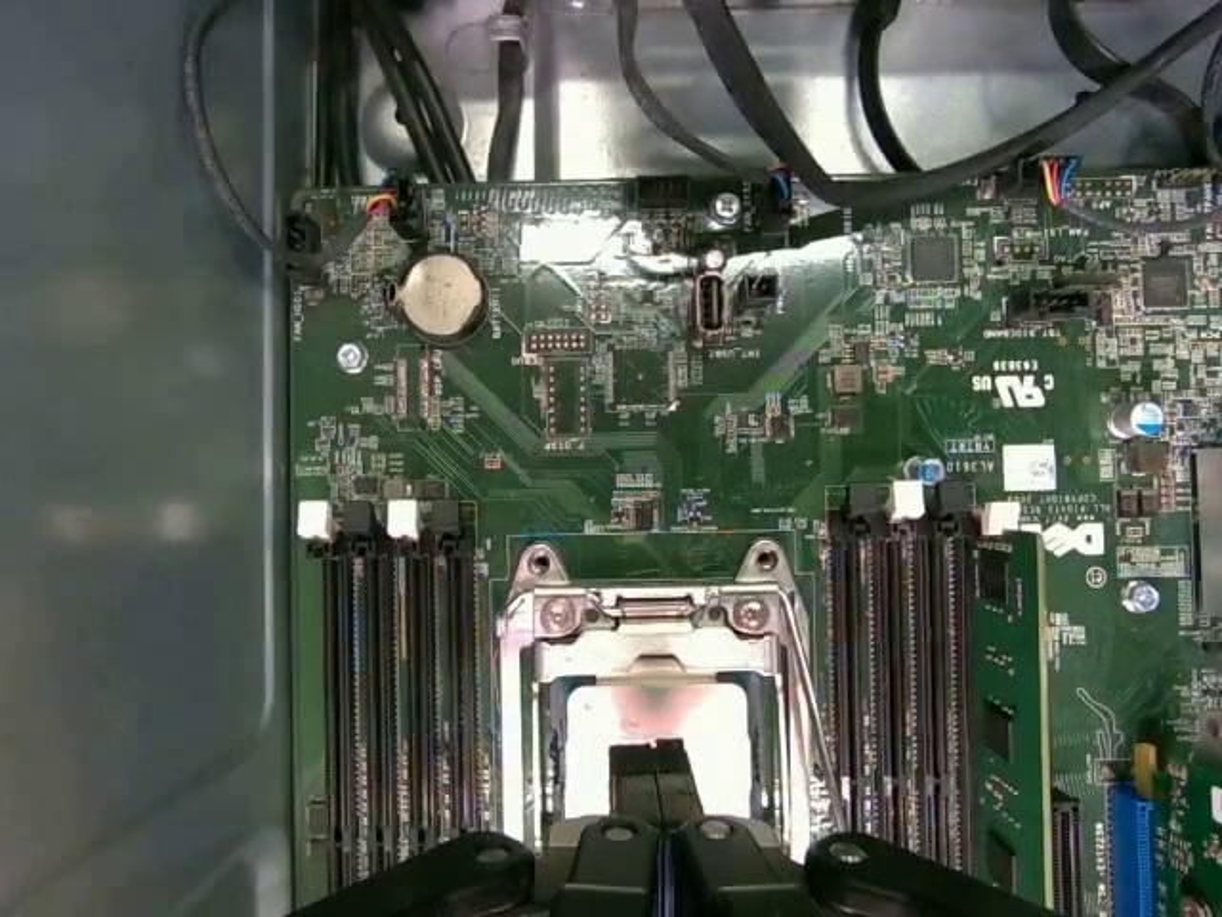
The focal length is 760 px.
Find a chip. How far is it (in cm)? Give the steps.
Position in the image: (930, 253)
Edge pixels: (909, 258), (957, 258)
Size in the image = 957 − 909 = 48 px
Physical size ≈ 1.2 cm
Distance from the camera = focal length × physical size / size in the image = 760 × 1.2 / 48 = 19.0 cm
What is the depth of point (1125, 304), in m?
0.188
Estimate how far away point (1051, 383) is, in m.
0.188
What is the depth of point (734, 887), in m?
0.093
